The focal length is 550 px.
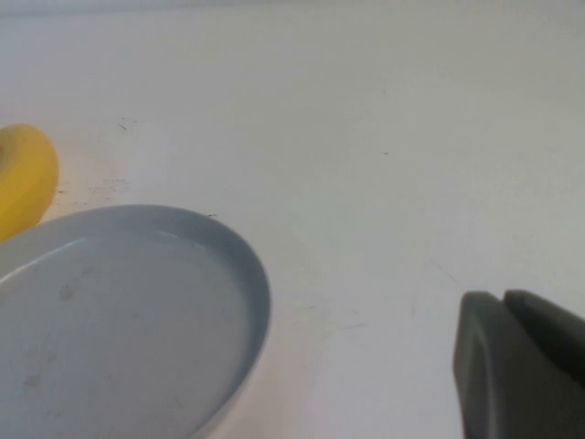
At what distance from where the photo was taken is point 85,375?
259 mm

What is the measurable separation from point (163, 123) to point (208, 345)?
230mm

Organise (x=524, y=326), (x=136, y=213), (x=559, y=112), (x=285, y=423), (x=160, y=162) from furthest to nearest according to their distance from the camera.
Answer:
(x=559, y=112)
(x=160, y=162)
(x=136, y=213)
(x=285, y=423)
(x=524, y=326)

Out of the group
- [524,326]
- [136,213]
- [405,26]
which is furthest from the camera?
[405,26]

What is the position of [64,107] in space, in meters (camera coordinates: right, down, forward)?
(-0.182, -0.098, 0.459)

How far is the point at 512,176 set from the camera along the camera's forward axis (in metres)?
0.392

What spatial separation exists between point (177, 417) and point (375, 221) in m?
0.174

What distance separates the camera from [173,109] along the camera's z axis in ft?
1.512

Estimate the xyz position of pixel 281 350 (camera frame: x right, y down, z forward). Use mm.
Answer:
(-1, 62, 274)

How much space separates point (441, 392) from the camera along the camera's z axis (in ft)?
0.844

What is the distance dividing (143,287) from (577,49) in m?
0.509

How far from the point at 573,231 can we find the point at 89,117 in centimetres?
36.5

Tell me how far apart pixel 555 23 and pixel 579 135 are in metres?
0.257

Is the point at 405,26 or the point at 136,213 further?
the point at 405,26

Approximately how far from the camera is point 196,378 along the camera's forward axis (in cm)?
25.8

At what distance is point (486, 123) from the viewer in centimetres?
45.0

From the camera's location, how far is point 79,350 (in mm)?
270

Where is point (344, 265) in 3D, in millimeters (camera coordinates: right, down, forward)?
(35, 23, 320)

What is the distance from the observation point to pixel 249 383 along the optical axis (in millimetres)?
258

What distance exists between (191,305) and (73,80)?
302 mm

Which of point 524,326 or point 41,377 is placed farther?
point 41,377

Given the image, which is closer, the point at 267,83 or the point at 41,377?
the point at 41,377

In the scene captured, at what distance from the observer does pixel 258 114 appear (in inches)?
17.95
